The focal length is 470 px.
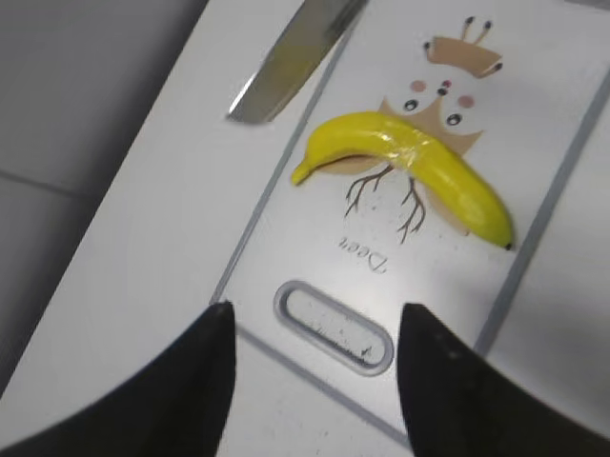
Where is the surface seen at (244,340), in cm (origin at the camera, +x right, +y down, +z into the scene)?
(-5.7, 11.3, 42.0)

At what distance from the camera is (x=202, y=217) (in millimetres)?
459

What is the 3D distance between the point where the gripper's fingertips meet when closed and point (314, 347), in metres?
0.282

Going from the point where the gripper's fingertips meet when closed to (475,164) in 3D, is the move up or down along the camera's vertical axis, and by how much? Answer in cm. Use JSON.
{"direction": "up", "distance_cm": 7.2}

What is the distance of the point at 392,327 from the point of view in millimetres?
371

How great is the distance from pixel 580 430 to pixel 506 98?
13.70 inches

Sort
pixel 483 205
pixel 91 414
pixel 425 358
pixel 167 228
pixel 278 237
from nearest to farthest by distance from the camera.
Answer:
pixel 91 414 → pixel 425 358 → pixel 483 205 → pixel 278 237 → pixel 167 228

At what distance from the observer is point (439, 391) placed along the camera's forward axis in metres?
0.090

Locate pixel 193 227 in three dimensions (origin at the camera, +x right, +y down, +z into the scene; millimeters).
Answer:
(-113, 13, 461)

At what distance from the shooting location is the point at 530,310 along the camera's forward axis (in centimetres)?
34.5

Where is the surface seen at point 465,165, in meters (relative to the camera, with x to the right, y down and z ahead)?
(0.118, -0.037, 0.352)

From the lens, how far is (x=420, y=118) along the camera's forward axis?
392mm

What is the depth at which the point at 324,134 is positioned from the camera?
39.0 centimetres

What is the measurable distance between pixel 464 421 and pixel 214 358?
0.049m

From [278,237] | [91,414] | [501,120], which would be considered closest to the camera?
[91,414]

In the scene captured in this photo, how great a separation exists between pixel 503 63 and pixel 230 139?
0.254 m

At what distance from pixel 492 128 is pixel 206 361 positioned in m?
0.340

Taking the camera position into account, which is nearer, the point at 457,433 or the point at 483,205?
the point at 457,433

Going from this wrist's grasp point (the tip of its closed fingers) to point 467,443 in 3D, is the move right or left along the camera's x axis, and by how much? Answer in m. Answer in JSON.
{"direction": "right", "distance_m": 0.023}

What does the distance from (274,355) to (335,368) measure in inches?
2.23

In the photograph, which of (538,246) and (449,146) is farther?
(449,146)

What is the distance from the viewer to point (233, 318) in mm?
113

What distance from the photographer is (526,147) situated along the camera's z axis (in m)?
0.361

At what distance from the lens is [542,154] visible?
35.6 centimetres

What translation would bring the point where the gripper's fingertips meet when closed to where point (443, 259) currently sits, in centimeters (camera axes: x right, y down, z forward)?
(10.3, 0.3, 24.6)

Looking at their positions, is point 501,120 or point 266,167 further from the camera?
point 266,167

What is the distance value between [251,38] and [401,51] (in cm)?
15.9
